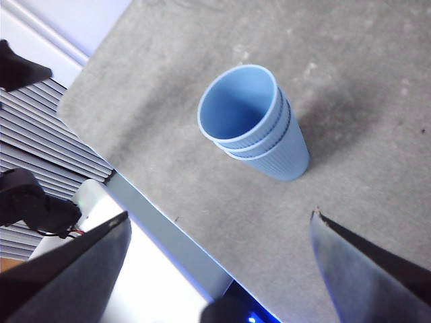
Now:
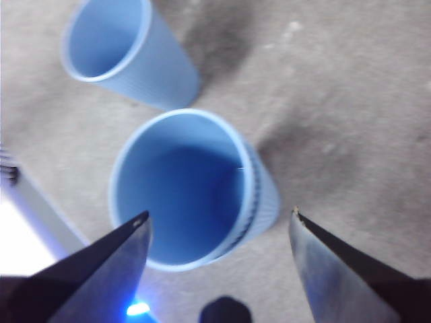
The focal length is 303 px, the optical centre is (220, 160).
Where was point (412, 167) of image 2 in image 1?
[395, 142]
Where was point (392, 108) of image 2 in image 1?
[380, 107]
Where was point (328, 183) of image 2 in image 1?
[338, 158]
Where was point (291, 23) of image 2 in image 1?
[310, 64]
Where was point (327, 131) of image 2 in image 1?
[337, 126]
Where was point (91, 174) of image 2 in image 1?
[172, 172]
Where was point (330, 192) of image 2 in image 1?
[340, 164]
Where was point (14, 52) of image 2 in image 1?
[118, 99]
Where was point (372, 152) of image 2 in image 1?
[368, 135]
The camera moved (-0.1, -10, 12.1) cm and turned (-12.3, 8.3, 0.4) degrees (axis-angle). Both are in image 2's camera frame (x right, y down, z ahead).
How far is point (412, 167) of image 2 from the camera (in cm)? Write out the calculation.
In image 1: (395, 142)
Lens distortion: small
Without the rotation = (395, 142) rotated by (12.3, -8.3, -0.4) degrees = (345, 77)
Shift in y = 77 - 167 = -90 px
Pixels from centre = 77 - 160 = -83 px
Depth = (focal length · move down - pixels from centre · move ahead) / shift = (303 · (-10) - (-83) · 12.1) / (-90) = (-3030 - (-1004.3)) / (-90) = -2025.7 / (-90) = 22.5 cm
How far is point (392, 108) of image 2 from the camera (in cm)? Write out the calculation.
In image 1: (380, 107)
Lens distortion: small
Without the rotation = (380, 107) rotated by (12.3, -8.3, -0.4) degrees = (335, 41)
Shift in y = 41 - 108 = -67 px
Pixels from centre = 41 - 160 = -119 px
Depth = (focal length · move down - pixels from centre · move ahead) / shift = (303 · (-10) - (-119) · 12.1) / (-67) = (-3030 - (-1439.9)) / (-67) = -1590.1 / (-67) = 23.7 cm
